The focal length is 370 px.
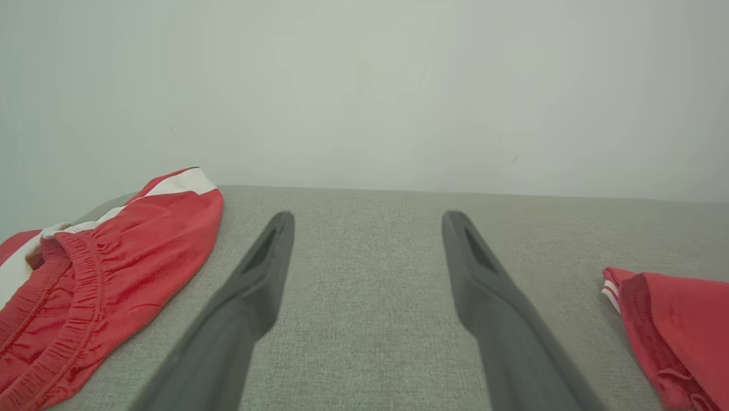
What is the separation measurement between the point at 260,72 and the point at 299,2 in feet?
0.383

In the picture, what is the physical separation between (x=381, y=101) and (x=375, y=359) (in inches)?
17.50

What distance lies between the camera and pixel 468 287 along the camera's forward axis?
0.084 metres

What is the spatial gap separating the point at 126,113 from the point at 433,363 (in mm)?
626

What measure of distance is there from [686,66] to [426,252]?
22.38 inches

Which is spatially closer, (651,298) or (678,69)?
(651,298)

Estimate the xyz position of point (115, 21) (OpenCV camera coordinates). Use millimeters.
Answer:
(-375, -277, 541)

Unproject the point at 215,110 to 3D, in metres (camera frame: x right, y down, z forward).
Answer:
(-0.241, -0.155, 0.597)

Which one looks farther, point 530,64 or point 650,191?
point 650,191

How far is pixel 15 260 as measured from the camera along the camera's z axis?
279 mm

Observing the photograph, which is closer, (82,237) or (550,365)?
(550,365)

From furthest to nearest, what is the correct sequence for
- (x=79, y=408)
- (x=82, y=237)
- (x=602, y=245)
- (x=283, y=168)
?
(x=283, y=168) > (x=602, y=245) > (x=82, y=237) > (x=79, y=408)

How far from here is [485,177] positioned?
0.643m

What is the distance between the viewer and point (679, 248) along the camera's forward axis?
359mm

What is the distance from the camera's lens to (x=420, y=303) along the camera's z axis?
10.84 inches

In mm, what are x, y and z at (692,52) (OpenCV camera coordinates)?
(510, -238, 552)

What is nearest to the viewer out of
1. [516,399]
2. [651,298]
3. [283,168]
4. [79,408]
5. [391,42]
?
[516,399]

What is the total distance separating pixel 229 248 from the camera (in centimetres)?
33.9

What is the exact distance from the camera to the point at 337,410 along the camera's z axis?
20.5 centimetres

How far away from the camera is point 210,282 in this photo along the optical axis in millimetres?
294

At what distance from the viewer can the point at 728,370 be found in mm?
207

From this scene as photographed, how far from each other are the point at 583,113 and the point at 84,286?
2.250 ft

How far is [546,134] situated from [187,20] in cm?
59.2
